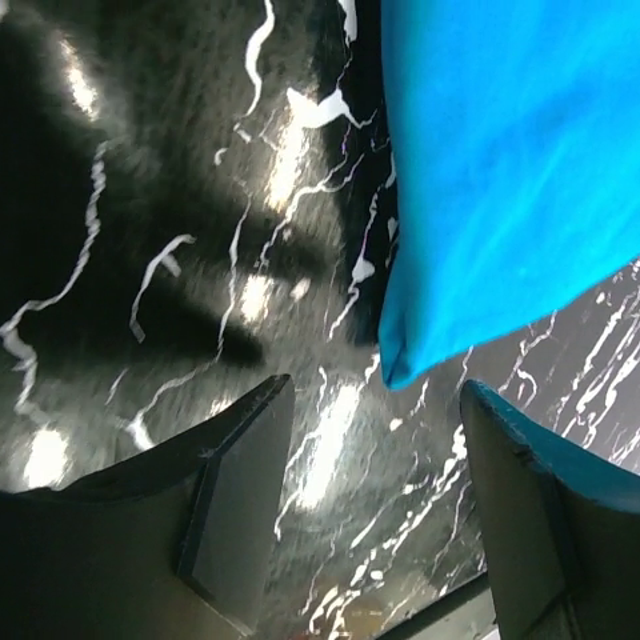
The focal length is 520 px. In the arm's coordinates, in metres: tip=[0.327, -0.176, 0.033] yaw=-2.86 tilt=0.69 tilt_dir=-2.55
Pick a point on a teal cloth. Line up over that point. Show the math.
Teal cloth: pixel (563, 132)
Going straight down, the gripper lands at: (330, 347)
Offset right in the picture ≈ 0.065 m
Offset up in the picture ≈ 0.061 m
Picture right, in the arm's axes = (cos(yaw), sin(yaw)) = (cos(-2.86), sin(-2.86)) = (-0.961, -0.278)
Picture up, in the arm's axes = (-sin(yaw), cos(yaw)) = (0.278, -0.961)
Move = offset right · picture right + offset up · picture up = 0.065 · (-0.961, -0.278) + 0.061 · (0.278, -0.961) = (-0.046, -0.077) m
New position = tip + move = (0.327, -0.176) + (-0.046, -0.077) = (0.281, -0.253) m
Length of the move = √((-0.046)² + (-0.077)²) = 0.090 m
Lined up before the move (within 0.02 m)? 0.090 ≥ 0.02, so no
